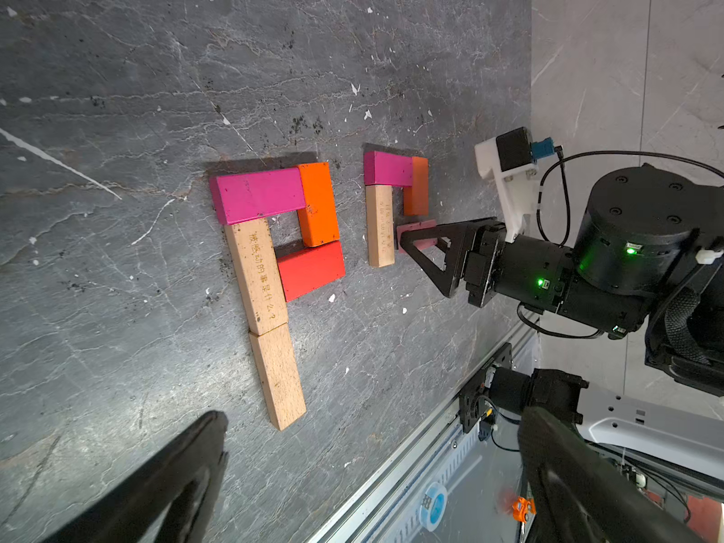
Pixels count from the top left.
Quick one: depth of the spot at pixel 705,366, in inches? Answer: 7.7 in
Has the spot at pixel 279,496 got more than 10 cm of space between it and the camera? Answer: yes
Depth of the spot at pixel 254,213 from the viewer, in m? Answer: 0.202 m
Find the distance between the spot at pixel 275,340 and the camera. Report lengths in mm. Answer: 223 mm
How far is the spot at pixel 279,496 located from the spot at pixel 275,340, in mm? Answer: 130 mm
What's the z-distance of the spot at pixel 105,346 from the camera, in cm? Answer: 16.9 cm
